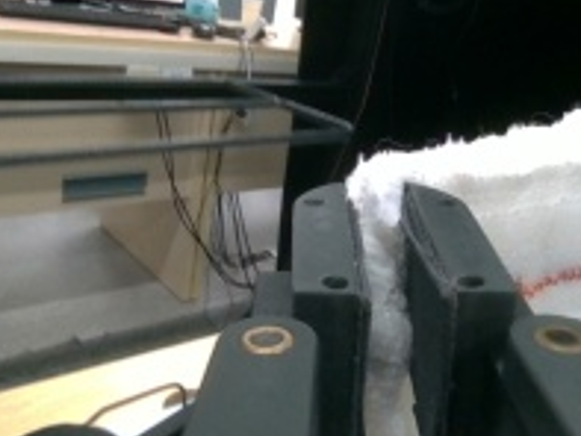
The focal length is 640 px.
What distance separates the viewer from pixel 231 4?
2129 millimetres

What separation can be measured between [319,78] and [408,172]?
1396 mm

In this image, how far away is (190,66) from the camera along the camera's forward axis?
1541mm

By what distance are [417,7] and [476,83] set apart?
223mm

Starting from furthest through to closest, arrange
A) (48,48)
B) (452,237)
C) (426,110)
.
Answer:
(426,110) > (48,48) > (452,237)

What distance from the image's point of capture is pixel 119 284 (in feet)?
6.12

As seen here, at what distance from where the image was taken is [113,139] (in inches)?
59.13

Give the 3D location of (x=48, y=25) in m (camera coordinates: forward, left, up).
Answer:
(1.398, 0.530, 0.425)

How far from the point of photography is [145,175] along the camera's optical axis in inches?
63.34

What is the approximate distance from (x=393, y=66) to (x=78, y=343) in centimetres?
100.9

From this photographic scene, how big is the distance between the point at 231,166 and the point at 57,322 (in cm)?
59.7

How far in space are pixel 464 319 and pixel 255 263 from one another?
1.87 metres

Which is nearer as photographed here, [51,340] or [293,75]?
[51,340]

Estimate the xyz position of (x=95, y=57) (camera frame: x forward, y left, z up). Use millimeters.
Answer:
(1380, 420, 348)

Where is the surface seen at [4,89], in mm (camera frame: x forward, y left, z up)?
(995, 445, 200)

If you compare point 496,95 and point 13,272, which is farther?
point 13,272

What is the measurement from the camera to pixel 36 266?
1.87m

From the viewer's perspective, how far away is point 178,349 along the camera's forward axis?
0.60 m

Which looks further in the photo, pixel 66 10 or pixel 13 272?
pixel 13 272

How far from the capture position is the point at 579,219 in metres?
0.14

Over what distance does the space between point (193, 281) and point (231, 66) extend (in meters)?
0.61

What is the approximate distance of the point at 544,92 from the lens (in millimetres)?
1309

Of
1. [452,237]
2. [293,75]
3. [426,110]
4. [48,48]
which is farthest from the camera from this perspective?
[293,75]
